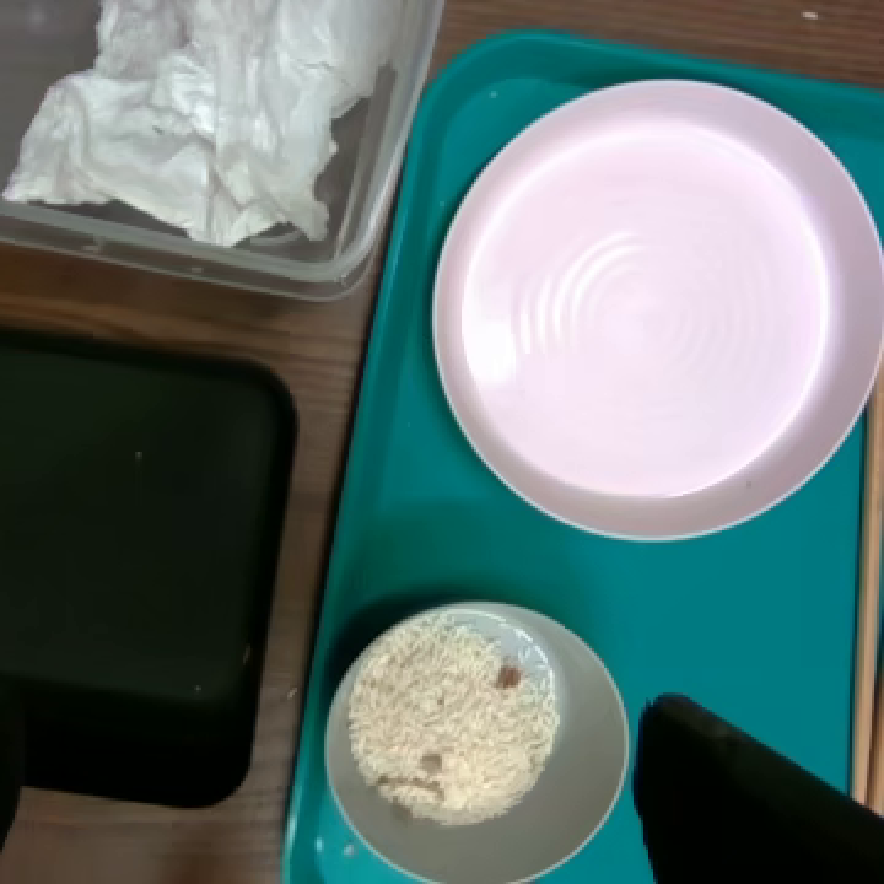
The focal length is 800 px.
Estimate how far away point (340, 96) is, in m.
0.298
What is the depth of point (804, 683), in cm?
36.0
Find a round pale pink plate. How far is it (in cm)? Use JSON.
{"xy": [659, 303], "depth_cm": 33.8}
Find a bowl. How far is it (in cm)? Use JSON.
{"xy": [511, 848], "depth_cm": 33.3}
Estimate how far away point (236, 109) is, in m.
0.286
